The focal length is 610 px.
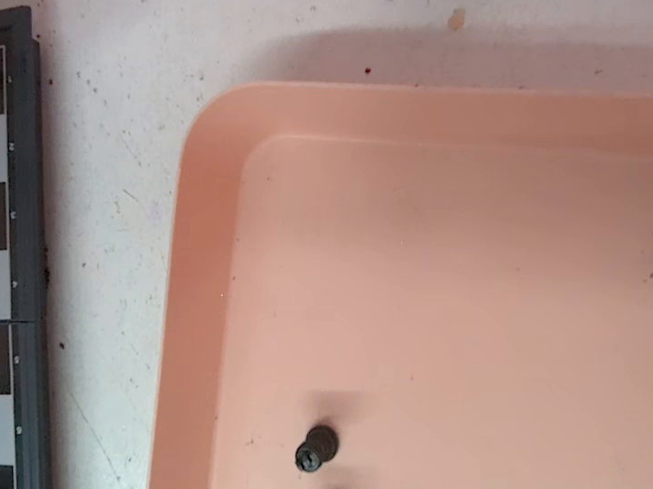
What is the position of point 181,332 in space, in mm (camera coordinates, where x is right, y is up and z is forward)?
(-53, -30, 215)

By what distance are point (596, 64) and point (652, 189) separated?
45 millimetres

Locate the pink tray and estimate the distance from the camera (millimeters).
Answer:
(471,262), 223 millimeters

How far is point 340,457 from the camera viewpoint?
0.757 feet

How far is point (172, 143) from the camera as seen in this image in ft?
0.828

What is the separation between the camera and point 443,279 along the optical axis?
0.225 m

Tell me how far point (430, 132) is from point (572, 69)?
5.3 centimetres

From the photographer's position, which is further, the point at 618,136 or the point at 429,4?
the point at 429,4

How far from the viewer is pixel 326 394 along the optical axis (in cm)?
23.3

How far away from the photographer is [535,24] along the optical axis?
0.732 feet

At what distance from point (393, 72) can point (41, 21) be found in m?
0.163

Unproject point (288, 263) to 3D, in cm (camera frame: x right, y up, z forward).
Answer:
(-1.6, -0.7, 23.7)

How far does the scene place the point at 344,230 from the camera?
233 mm

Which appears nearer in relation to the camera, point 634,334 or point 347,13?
point 634,334

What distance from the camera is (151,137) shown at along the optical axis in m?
0.254

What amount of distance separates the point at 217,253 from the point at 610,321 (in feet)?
0.463

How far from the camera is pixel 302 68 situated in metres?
0.241

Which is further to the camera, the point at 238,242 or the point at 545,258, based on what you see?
the point at 238,242
